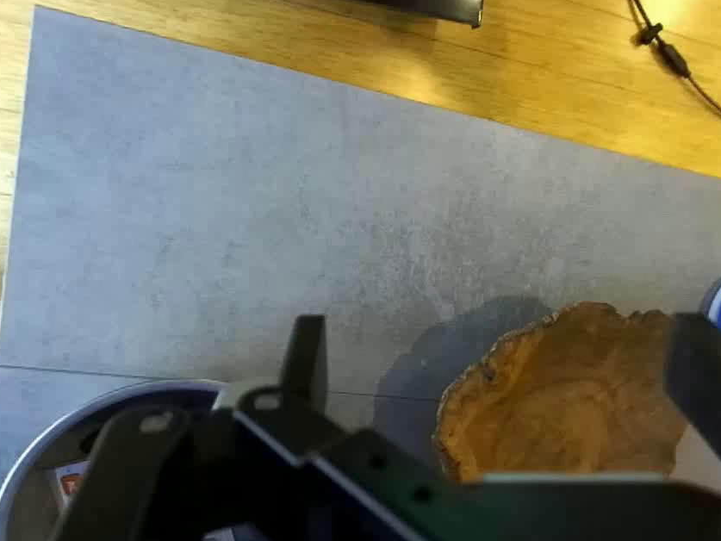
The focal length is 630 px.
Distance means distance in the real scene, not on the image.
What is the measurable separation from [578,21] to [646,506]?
4.936 feet

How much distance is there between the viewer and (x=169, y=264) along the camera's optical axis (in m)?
0.439

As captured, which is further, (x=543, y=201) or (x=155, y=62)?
(x=543, y=201)

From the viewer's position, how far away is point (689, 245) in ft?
1.829

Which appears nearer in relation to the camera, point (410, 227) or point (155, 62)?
point (155, 62)

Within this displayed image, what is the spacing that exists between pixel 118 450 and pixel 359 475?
0.041 metres

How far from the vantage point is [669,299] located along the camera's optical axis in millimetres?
566

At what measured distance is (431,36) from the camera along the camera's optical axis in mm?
1318

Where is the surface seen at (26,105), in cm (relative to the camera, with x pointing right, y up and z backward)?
(-20.5, 10.2, -39.4)

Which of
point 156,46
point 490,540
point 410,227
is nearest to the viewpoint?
point 490,540

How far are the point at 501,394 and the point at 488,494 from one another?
432 mm

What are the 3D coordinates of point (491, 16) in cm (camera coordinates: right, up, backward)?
(28.1, 54.3, -134.5)

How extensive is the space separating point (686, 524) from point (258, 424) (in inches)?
2.65

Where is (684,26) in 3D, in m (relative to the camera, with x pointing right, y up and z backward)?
(0.759, 0.572, -1.461)

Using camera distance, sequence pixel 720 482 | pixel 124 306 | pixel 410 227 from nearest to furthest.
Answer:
pixel 124 306 → pixel 410 227 → pixel 720 482

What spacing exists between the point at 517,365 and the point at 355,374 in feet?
0.415

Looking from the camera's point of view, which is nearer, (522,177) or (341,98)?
(341,98)

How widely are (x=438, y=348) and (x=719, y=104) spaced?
1383 mm

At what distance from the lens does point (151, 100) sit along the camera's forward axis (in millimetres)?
412

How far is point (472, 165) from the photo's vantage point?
48.4cm

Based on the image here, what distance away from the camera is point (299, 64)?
125.9 centimetres

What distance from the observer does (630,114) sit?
57.97 inches

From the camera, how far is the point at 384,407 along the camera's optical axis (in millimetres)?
507
